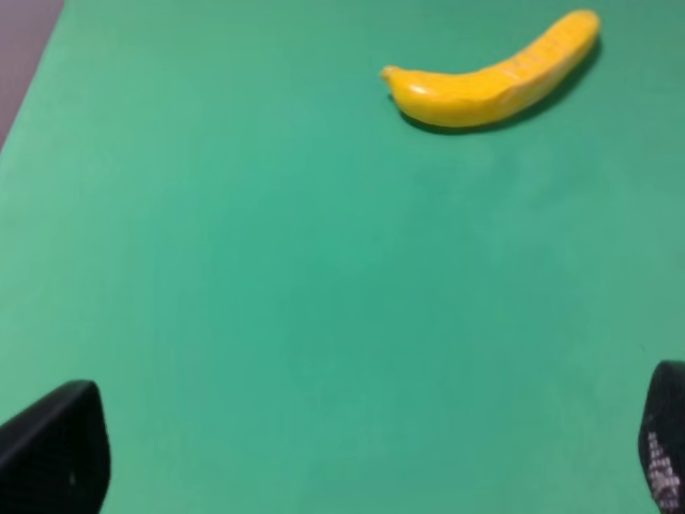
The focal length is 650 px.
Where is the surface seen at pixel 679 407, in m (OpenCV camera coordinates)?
(0.053, 0.024, 0.103)

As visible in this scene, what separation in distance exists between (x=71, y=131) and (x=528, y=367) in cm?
35.1

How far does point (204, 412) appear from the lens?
36.1cm

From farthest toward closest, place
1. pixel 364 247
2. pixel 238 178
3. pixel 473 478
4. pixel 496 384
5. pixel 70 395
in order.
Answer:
pixel 238 178 > pixel 364 247 > pixel 496 384 > pixel 473 478 > pixel 70 395

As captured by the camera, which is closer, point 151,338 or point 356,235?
point 151,338

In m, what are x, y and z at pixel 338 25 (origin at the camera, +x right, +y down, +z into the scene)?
(-0.002, -0.186, 0.532)

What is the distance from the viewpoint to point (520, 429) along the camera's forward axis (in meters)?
0.356

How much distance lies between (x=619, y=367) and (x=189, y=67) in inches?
14.54

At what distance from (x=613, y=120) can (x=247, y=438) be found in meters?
0.340

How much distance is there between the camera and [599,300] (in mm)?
399

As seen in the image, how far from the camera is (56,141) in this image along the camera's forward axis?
0.465 metres

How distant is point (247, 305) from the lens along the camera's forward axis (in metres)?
0.396

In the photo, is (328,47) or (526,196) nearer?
(526,196)

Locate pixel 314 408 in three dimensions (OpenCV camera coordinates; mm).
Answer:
(-15, 86, 362)

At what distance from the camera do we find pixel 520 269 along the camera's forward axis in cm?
41.0

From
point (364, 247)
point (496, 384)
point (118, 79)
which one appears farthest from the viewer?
point (118, 79)

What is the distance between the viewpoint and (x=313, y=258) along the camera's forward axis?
41.4 centimetres

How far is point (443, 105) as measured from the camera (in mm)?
451

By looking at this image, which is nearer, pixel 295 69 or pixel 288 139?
pixel 288 139

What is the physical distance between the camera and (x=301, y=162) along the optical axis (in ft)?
1.496

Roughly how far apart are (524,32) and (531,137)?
0.367ft

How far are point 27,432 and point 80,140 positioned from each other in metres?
0.415

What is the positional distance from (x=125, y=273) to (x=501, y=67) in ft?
0.954
